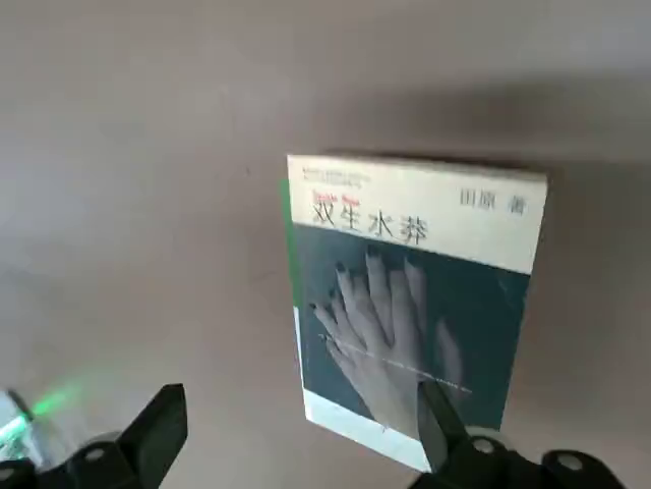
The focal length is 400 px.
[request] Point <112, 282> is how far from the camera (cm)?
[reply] 58.7 centimeters
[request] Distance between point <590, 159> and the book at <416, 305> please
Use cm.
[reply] 13.7 centimeters
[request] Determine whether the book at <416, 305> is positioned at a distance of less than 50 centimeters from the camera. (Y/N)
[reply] Y
